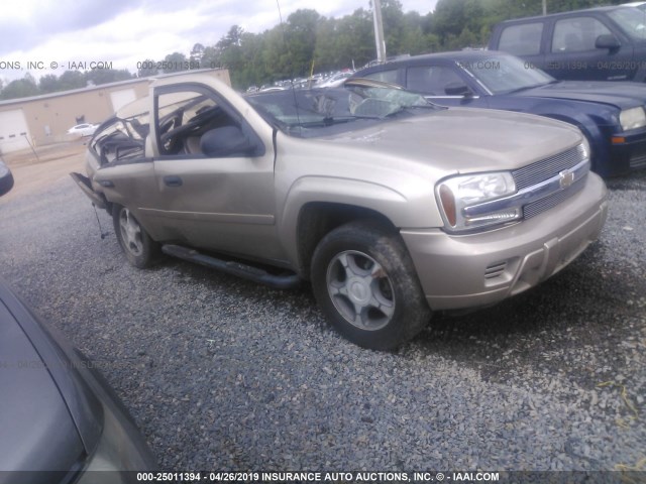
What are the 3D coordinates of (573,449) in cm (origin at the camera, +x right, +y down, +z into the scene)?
(102, 84, 213)

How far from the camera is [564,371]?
2.60 meters

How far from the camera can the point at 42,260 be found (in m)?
6.32

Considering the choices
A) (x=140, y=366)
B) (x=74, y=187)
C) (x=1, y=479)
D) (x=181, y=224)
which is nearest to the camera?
(x=1, y=479)

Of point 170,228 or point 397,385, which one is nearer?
point 397,385

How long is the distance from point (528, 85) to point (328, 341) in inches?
171

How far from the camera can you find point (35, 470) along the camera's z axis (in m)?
1.33

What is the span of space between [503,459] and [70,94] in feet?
173

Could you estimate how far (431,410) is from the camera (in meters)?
2.49

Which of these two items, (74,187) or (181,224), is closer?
(181,224)

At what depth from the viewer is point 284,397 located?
2.75 metres

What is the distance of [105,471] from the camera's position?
1423 mm

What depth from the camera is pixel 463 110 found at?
3.93 m

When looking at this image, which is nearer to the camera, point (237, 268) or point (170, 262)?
point (237, 268)

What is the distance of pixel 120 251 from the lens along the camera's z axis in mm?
6027

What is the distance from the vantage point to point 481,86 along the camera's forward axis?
581cm

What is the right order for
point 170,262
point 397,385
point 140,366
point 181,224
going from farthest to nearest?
1. point 170,262
2. point 181,224
3. point 140,366
4. point 397,385

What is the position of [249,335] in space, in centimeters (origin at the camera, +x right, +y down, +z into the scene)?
(-48, 62, 346)

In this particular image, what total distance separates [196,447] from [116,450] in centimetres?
108

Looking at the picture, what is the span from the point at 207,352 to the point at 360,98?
7.23 ft

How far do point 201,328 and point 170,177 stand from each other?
1.15m

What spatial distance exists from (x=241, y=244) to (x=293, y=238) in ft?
1.97

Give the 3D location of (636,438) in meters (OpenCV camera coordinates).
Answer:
(1.28, 0.80, 2.14)
